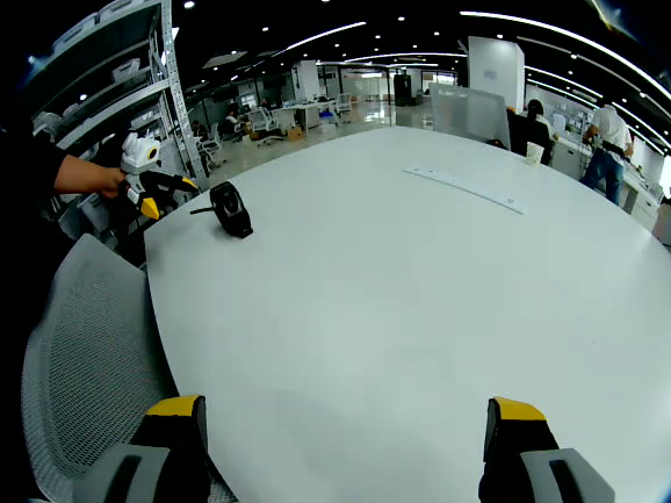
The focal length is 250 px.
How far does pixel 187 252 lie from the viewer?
0.395 meters

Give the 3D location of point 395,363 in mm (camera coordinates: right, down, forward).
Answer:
(53, 98, 197)

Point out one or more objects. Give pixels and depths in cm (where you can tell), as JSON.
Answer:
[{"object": "tape measure", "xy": [230, 208], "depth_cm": 40.1}, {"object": "mesh chair", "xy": [84, 366]}]

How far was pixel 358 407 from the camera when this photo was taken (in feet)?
0.556

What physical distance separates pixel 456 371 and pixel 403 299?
3.79 inches

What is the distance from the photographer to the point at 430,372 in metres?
0.183

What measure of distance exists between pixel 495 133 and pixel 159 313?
4.489ft

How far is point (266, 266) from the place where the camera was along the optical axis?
1.068 ft

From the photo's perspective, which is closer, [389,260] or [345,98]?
[389,260]

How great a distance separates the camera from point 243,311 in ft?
0.881

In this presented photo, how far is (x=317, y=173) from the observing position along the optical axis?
0.566 m

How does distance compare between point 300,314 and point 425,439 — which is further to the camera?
point 300,314

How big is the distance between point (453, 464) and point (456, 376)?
7.8 centimetres

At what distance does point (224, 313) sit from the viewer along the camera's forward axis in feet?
0.890

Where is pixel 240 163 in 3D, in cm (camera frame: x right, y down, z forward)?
(-145.3, -138.5, 343.5)

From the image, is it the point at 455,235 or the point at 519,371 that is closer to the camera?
the point at 519,371

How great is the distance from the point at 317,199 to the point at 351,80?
5776 millimetres

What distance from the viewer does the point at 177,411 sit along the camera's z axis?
0.074m
